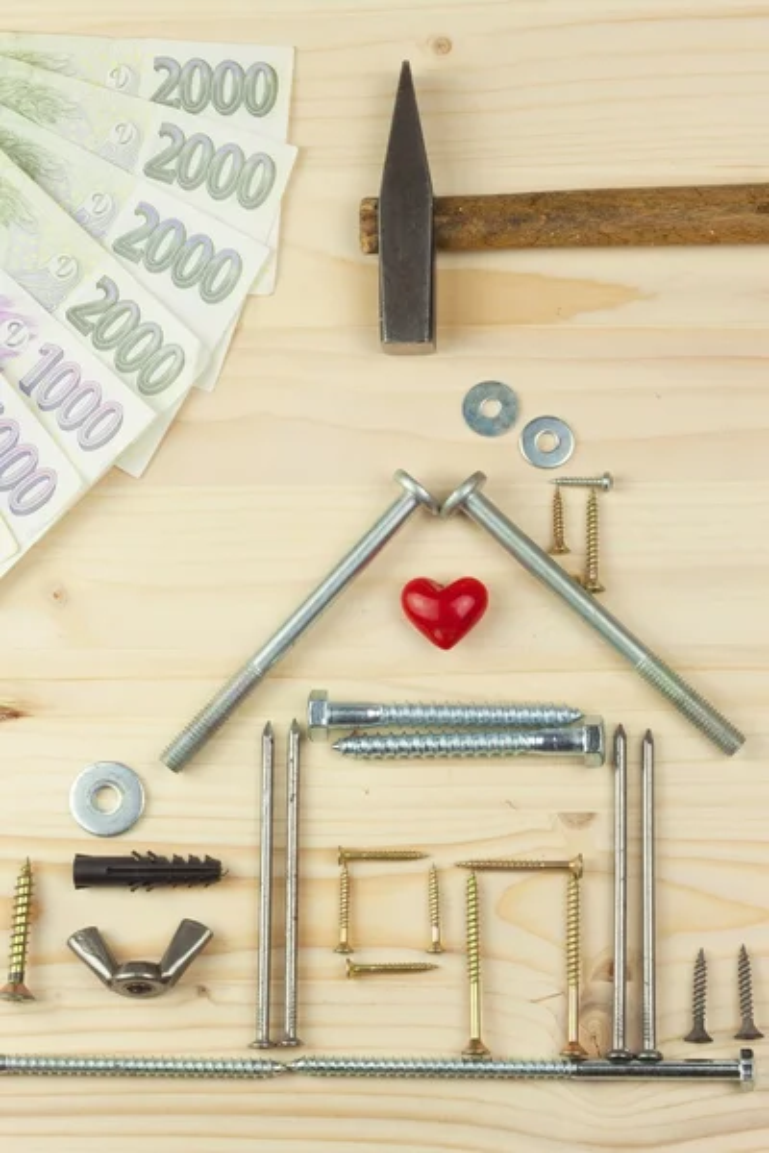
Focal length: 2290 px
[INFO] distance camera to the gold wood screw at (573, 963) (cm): 82.4
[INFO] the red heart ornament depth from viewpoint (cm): 83.2
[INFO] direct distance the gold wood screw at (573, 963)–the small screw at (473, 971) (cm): 3.6
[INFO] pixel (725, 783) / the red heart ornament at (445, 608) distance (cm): 12.2
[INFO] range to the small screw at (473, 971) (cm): 82.4
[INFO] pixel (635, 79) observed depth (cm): 88.3
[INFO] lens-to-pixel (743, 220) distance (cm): 85.3
